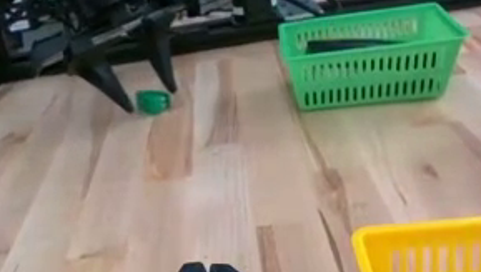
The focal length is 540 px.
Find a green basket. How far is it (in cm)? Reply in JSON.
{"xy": [386, 72], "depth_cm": 46.3}
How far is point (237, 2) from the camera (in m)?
0.70
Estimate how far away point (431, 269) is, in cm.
25.2
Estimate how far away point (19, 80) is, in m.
0.75
